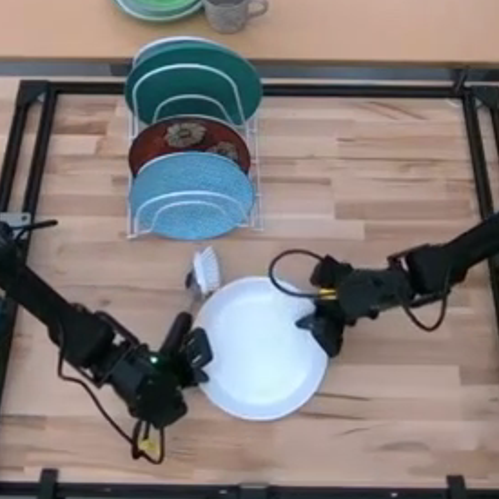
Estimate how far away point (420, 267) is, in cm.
83.7
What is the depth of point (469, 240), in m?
0.770
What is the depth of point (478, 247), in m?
0.758
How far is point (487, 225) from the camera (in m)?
0.744
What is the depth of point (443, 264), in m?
0.806
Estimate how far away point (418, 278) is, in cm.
83.9
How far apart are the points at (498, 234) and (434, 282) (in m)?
0.126
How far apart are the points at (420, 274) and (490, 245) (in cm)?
12.6
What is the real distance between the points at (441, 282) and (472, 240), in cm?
8.1
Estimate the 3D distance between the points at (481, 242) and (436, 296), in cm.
12.0
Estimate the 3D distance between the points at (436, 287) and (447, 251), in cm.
5.5
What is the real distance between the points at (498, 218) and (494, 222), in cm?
0.7
